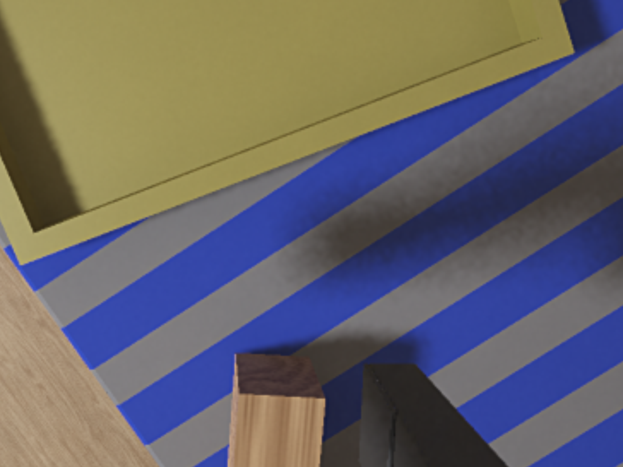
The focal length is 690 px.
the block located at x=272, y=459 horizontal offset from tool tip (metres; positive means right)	0.022
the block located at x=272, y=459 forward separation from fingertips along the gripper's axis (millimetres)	44
